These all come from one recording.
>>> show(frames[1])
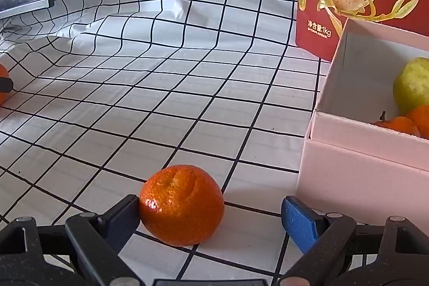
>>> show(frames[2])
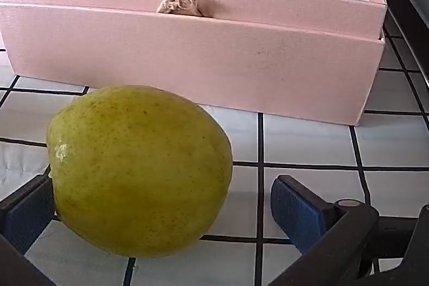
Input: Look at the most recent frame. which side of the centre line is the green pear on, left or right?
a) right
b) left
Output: b) left
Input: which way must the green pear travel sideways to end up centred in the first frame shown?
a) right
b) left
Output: b) left
